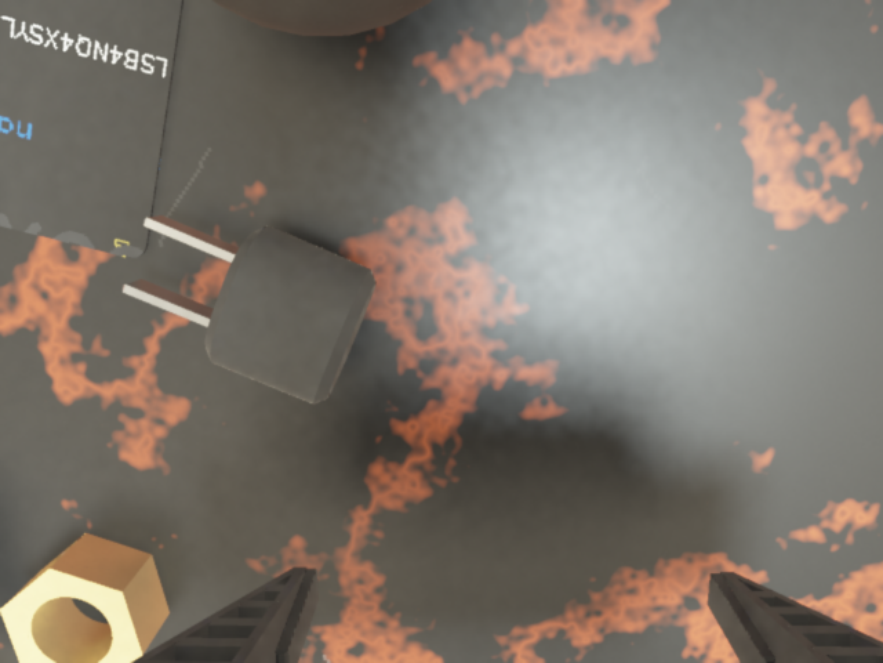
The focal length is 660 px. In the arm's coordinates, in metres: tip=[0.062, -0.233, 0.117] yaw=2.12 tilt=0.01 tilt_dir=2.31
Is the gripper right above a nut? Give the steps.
Nut: pixel (100, 583)
Spot straight below the gripper: (504, 530)
Gap right in the picture ~ -0.081 m
Gap up in the picture ~ -0.004 m
Picture right, in the arm's axes = (cos(yaw), sin(yaw)) = (cos(2.12), sin(2.12)) = (-0.522, 0.853)
Picture up, in the arm's axes = (-sin(yaw), cos(yaw)) = (-0.853, -0.522)
Move = gap right * picture right + gap up * picture up = -0.081 * (-0.522, 0.853) + (-0.004) * (-0.853, -0.522) = (0.046, -0.067) m
New position = tip + move = (0.062, -0.233) + (0.046, -0.067) = (0.108, -0.300) m
Distance to move = sqrt(0.046**2 + (-0.067)**2) = 0.081 m
Lined up (within 0.02 m)? 0.081 >= 0.02, so no
